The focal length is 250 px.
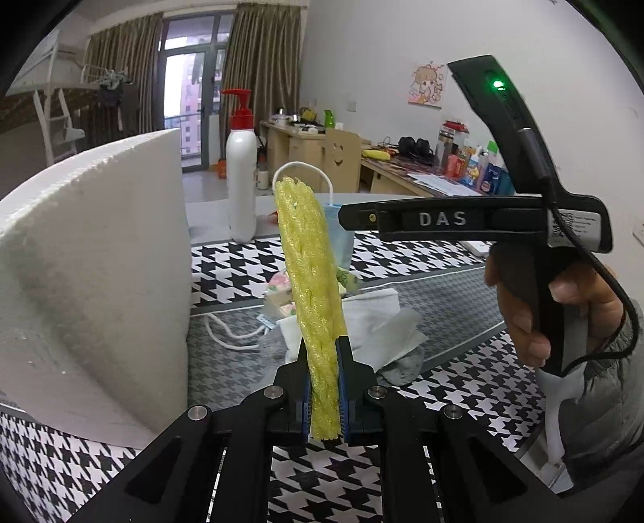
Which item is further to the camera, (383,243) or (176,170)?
(383,243)

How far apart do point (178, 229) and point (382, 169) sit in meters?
0.840

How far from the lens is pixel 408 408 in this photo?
6.7cm

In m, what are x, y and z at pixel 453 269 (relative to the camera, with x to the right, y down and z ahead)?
(0.189, -0.015, 0.330)

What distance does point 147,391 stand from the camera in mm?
87

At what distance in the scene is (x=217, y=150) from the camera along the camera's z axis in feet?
10.068

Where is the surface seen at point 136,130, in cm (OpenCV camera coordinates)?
(-259.5, -206.4, 219.1)

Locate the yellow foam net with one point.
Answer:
(314, 289)

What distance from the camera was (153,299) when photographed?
0.376 ft

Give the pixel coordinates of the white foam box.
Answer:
(93, 281)

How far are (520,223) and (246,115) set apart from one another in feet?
0.942

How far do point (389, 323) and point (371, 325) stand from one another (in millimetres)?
16

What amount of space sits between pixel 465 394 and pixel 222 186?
3045mm

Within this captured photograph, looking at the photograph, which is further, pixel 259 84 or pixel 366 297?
pixel 259 84

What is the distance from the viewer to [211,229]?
0.336 meters

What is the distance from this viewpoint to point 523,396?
0.168 m

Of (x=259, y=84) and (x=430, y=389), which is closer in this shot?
(x=430, y=389)

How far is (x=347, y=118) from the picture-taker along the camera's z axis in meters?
1.941

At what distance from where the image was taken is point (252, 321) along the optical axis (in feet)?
0.711
